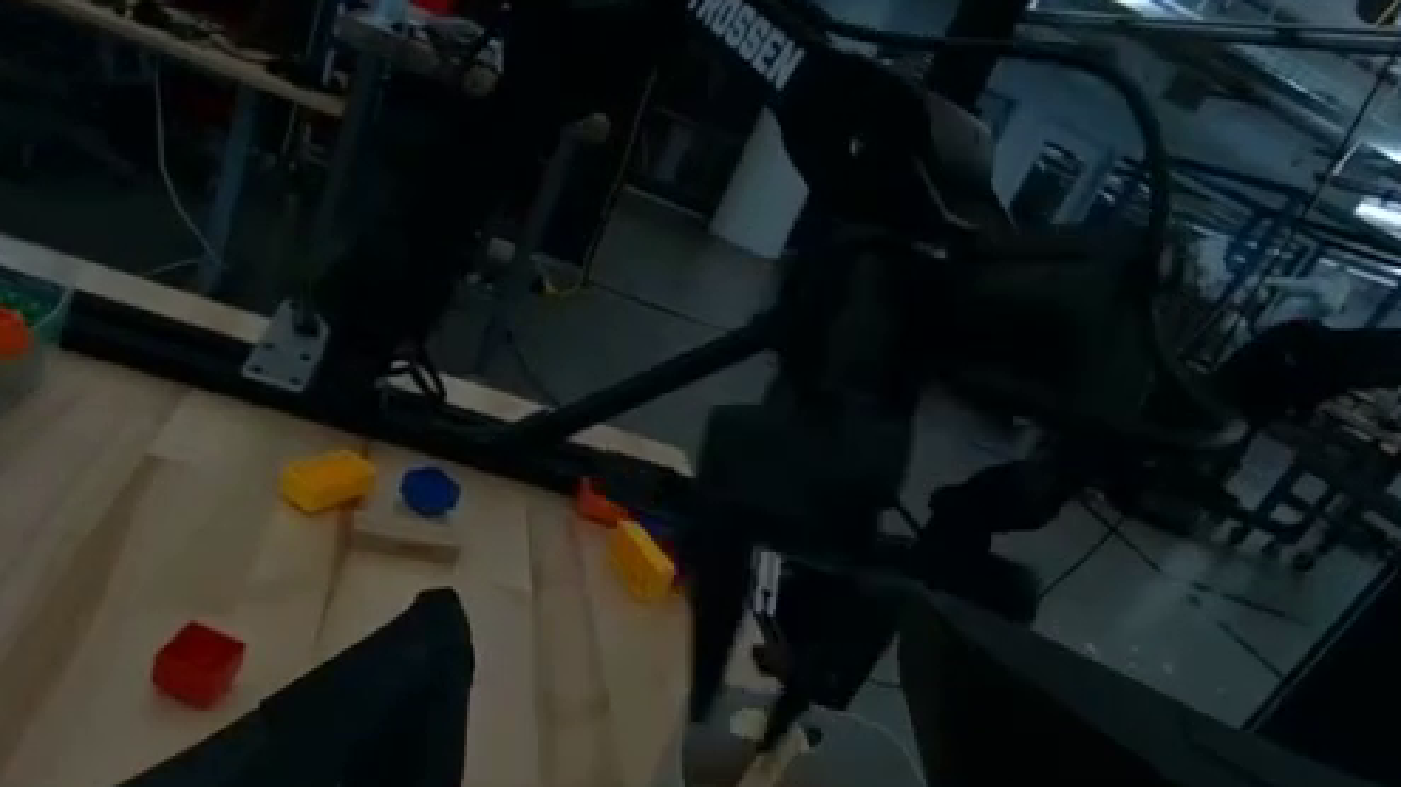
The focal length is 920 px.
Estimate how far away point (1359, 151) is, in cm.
480.5
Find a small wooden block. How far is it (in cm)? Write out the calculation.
Location: (400, 533)
Edges: (351, 526), (460, 544)
Span in pixels = √((460 - 351)² + (544 - 526)²) = 110 px
Physical span ≈ 7.5 cm
Depth = focal length × physical span / span in pixels = 920 × 7.5 / 110 = 62.7 cm
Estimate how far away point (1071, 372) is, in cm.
31.8
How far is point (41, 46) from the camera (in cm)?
338.4
